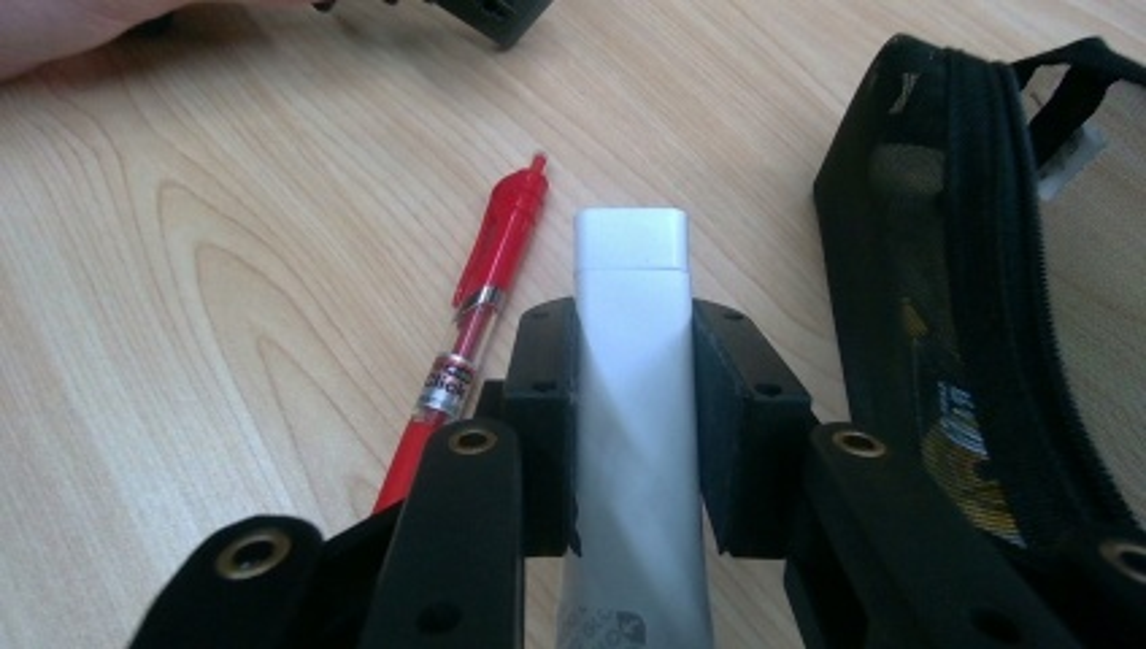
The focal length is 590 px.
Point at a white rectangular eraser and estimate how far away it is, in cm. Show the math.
Location: (631, 236)
Edges: (577, 239), (685, 239)
Size in pixels = 685 - 577 = 108 px
Actual size: about 2.0 cm
Depth = focal length * actual size / size in pixels = 590 * 2.0 / 108 = 10.9 cm
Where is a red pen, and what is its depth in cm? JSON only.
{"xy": [520, 193], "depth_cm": 18.1}
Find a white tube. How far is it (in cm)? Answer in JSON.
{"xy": [633, 588], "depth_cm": 8.6}
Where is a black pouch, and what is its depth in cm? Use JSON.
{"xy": [979, 182], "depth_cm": 11.0}
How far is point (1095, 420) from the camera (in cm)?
17.1
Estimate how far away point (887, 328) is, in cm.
14.1
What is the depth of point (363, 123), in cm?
20.1
